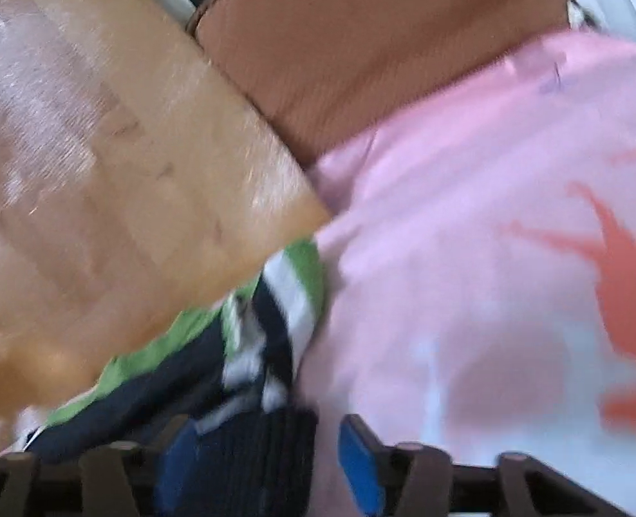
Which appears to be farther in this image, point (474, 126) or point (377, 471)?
point (474, 126)

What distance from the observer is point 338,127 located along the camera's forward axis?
0.44 metres

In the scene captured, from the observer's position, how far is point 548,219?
210 millimetres

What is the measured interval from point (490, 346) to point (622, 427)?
6.7 centimetres

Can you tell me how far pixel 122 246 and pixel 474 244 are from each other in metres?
0.38

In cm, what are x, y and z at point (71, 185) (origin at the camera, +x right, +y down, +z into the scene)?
(-25.7, -8.4, 45.8)

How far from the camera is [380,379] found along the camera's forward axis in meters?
0.20

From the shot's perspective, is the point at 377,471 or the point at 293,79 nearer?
the point at 377,471

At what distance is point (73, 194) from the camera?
46.2 centimetres

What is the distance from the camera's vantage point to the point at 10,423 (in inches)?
23.07

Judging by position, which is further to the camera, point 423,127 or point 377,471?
point 423,127

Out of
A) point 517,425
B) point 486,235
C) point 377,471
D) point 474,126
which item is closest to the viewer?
point 377,471

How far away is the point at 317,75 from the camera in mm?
423

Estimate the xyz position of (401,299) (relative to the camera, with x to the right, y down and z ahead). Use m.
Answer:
(0.042, 0.020, 0.239)

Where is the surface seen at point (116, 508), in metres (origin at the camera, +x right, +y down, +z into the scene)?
(-0.032, 0.039, 0.064)

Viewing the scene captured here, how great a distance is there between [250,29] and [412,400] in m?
0.36

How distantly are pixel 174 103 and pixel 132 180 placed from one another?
0.09 metres

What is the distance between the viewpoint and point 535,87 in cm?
33.1

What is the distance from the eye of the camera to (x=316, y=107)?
1.423ft

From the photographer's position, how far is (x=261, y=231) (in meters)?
0.47

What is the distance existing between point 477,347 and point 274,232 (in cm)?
31.8

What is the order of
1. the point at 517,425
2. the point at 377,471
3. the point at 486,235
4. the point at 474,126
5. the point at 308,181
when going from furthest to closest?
the point at 308,181
the point at 474,126
the point at 486,235
the point at 517,425
the point at 377,471
